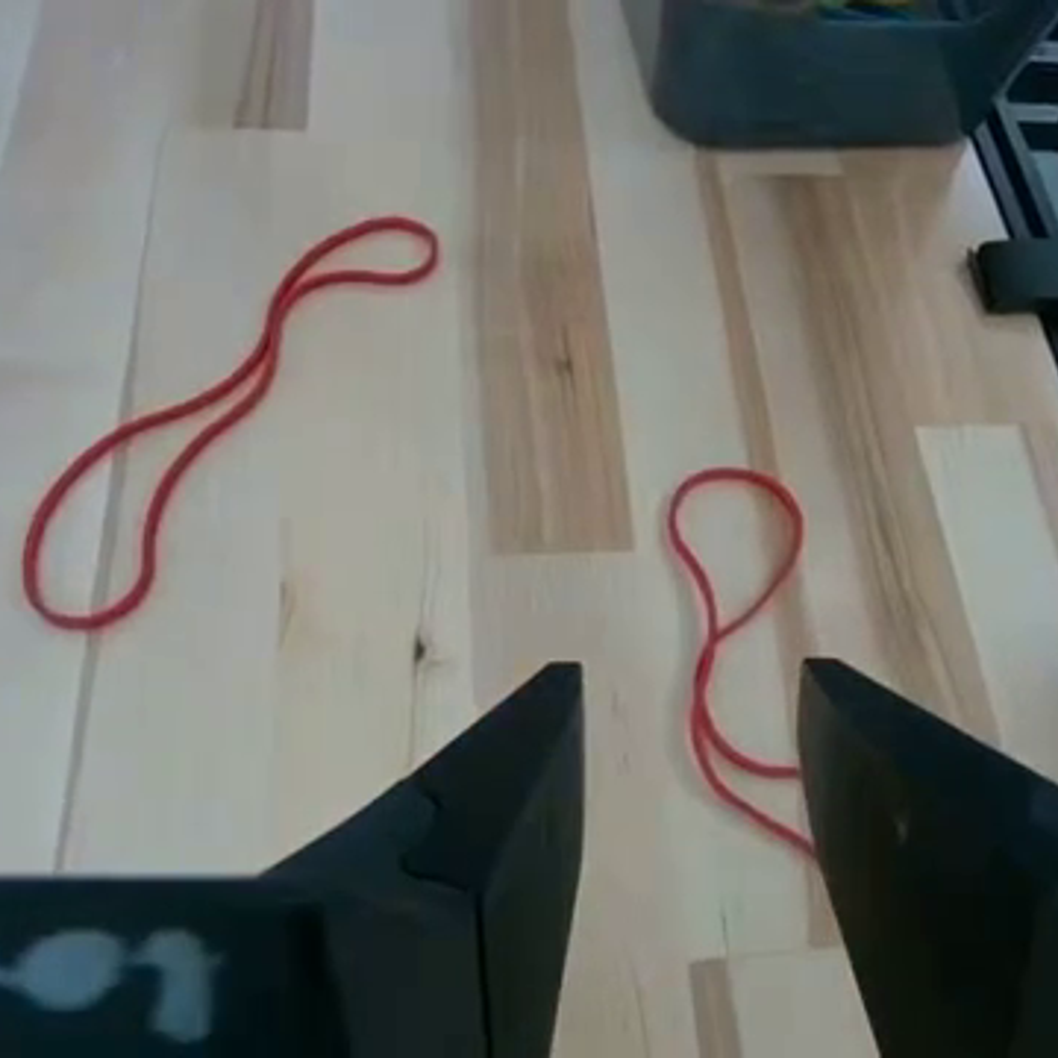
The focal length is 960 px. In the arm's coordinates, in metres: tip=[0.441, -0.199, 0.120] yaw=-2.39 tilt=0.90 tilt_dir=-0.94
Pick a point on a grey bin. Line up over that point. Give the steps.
Grey bin: pixel (768, 74)
Spot straight below the gripper: (581, 899)
Offset right in the image ≈ 0.048 m
Offset up in the image ≈ 0.241 m
Image right, in the arm's axes = (cos(yaw), sin(yaw)) = (cos(-2.39), sin(-2.39)) = (-0.731, -0.683)
Image up, in the arm's axes = (-sin(yaw), cos(yaw)) = (0.683, -0.731)
Move = offset right · image right + offset up · image up = 0.048 · (-0.731, -0.683) + 0.241 · (0.683, -0.731) = (0.130, -0.209) m
Goal = tip + move = (0.441, -0.199) + (0.130, -0.209) = (0.571, -0.408) m
Length of the move = √(0.130² + (-0.209)²) = 0.246 m
Lined up before the move (within 0.02 m)? 0.246 ≥ 0.02, so no
